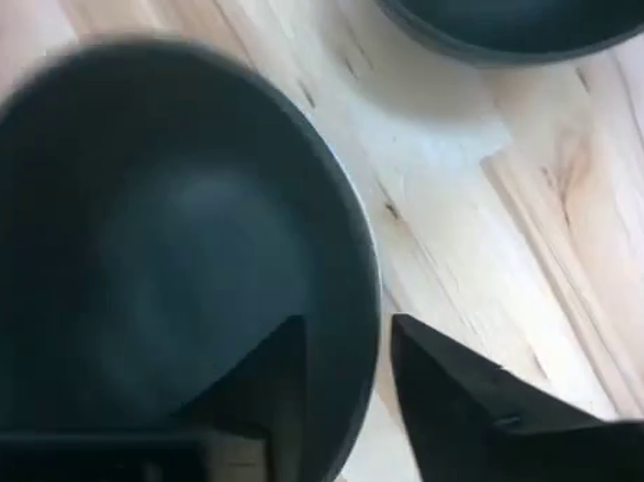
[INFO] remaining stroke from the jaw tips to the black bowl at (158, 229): 8.0cm.
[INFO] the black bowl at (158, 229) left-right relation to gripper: Left.
